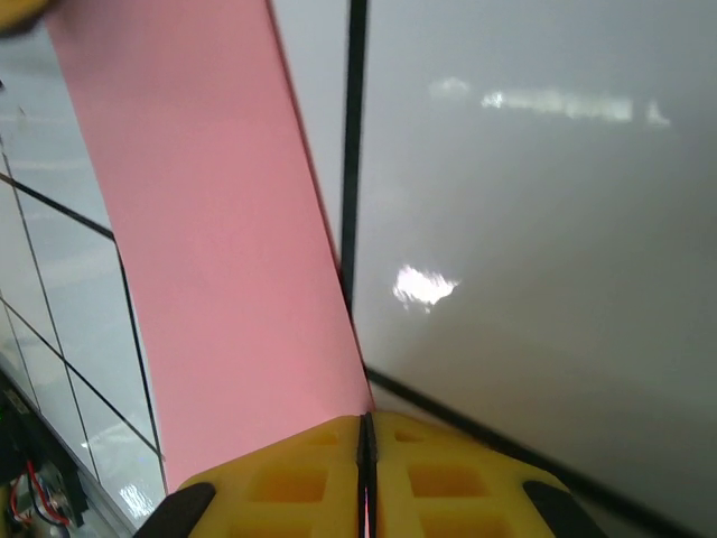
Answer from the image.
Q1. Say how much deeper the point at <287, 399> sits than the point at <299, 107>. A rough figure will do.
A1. 3cm.

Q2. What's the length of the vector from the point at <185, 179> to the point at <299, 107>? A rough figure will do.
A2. 5cm.

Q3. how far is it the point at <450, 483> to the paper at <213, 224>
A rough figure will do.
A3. 8cm.

